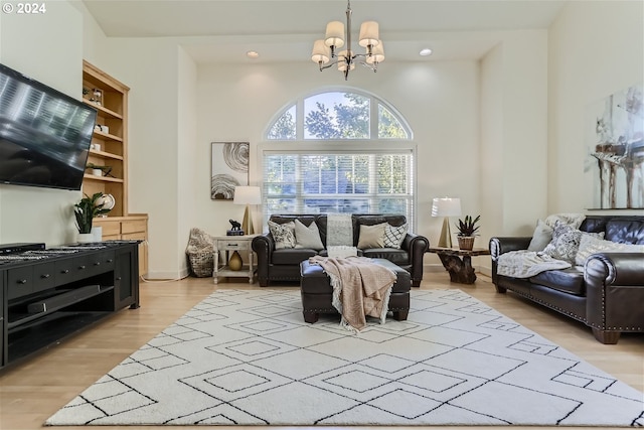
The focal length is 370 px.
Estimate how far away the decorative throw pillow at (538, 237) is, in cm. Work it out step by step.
Endpoints: (542, 220), (531, 251)
True size ≈ 37.6 cm
Apparent size = √((542 − 531)² + (251 − 220)²) = 33 px
Depth = focal length × true size / apparent size = 370 × 37.6 / 33 = 421.6 cm
